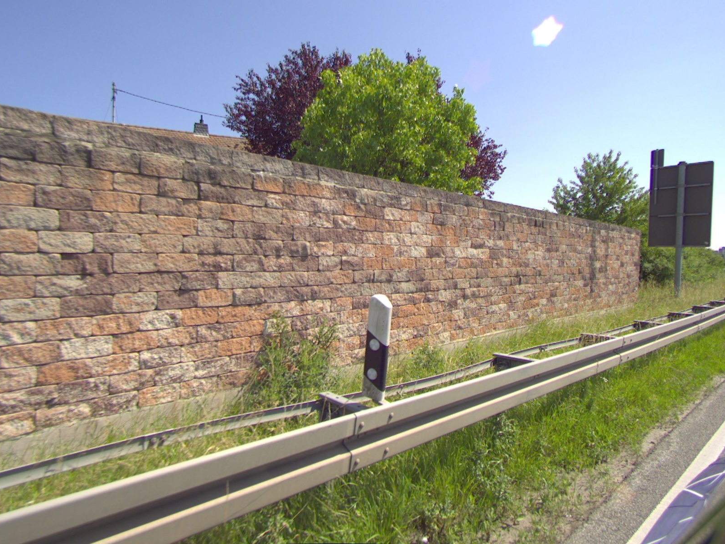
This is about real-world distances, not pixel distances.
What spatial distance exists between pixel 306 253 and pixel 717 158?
17765 mm

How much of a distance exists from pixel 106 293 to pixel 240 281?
117 centimetres

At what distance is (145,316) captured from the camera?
356cm

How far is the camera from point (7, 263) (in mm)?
2859

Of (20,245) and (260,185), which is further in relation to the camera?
(260,185)

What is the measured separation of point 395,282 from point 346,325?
39.4 inches

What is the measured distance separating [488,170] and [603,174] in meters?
17.8

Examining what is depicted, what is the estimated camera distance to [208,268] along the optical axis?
3.91 metres

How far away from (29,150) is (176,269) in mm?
1305

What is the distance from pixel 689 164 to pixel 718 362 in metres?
12.7

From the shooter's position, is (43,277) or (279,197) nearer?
(43,277)

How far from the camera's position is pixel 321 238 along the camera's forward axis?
4861 millimetres

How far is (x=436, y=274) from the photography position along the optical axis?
21.2 feet

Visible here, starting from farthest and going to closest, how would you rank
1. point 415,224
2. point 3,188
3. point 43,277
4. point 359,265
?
1. point 415,224
2. point 359,265
3. point 43,277
4. point 3,188

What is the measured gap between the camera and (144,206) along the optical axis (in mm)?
3502

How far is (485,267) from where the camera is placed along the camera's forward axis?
7.44 m

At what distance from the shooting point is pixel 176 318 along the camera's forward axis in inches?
147

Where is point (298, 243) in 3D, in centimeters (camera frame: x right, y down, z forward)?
(-67, -28, 464)

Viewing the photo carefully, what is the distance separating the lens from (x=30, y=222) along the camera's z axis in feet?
9.61

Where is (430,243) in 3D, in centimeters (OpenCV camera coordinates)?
(93, -38, 631)

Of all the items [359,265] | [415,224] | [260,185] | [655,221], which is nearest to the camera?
[260,185]

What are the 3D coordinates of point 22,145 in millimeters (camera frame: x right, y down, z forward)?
(-2289, -819, 2890)

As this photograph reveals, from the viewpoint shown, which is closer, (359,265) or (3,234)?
(3,234)
